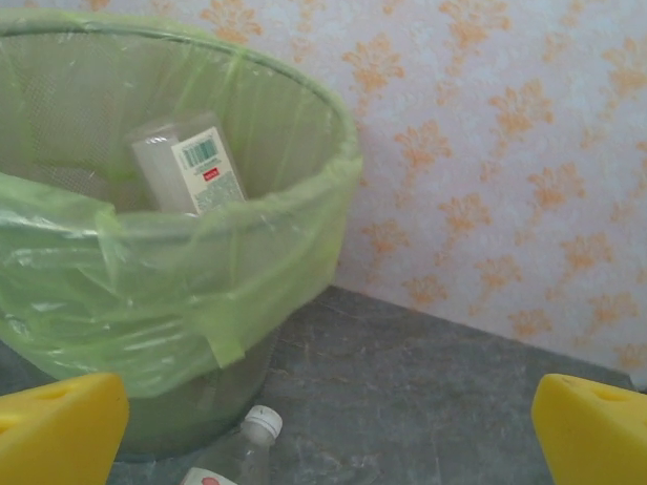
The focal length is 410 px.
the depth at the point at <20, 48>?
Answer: 28.7cm
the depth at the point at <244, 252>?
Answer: 18.2cm
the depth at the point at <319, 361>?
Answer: 45.9cm
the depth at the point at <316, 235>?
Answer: 21.4cm
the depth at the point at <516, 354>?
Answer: 52.7cm
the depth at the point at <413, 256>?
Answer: 50.4cm
